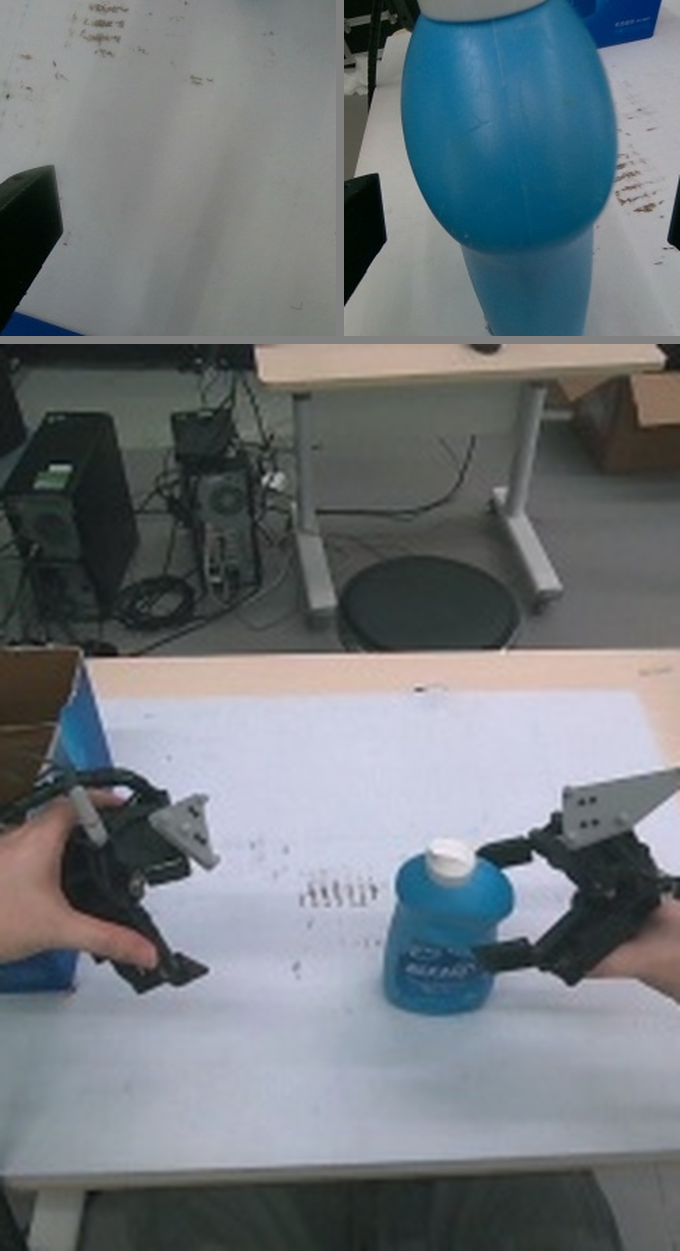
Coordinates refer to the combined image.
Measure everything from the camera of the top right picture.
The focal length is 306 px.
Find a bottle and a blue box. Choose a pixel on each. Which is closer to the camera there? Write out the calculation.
Bottle: pixel (509, 126), depth ≈ 6.0 cm
Blue box: pixel (622, 21), depth ≈ 39.0 cm
Compare the depths: 6.0 < 39.0
Closer: bottle
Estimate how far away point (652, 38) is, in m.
0.412
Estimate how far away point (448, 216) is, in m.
0.068
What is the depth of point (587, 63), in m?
0.065
